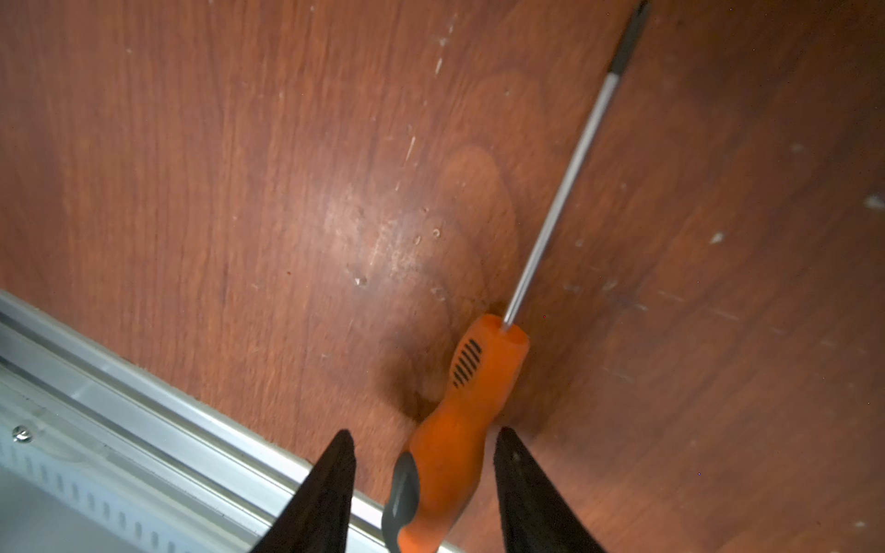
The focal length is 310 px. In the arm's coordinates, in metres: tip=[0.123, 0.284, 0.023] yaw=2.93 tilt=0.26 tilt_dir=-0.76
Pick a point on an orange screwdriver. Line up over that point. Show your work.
Orange screwdriver: at (459, 407)
Where the gripper would land: (422, 447)
Offset right in the picture ≈ 0.010 m
Offset up in the picture ≈ 0.014 m
Picture right, in the arm's axes = (cos(yaw), sin(yaw)) = (cos(2.93), sin(2.93)) = (-0.978, 0.210)
Picture up, in the arm's axes = (-sin(yaw), cos(yaw)) = (-0.210, -0.978)
Move = offset right * picture right + offset up * picture up = 0.010 * (-0.978, 0.210) + 0.014 * (-0.210, -0.978) = (-0.013, -0.012) m
Goal = tip + move = (0.123, 0.284) + (-0.013, -0.012) = (0.110, 0.272) m
Length of the move = sqrt((-0.013)^2 + (-0.012)^2) = 0.018 m
Lined up to begin with (within 0.02 m)? 0.018 < 0.02, so yes
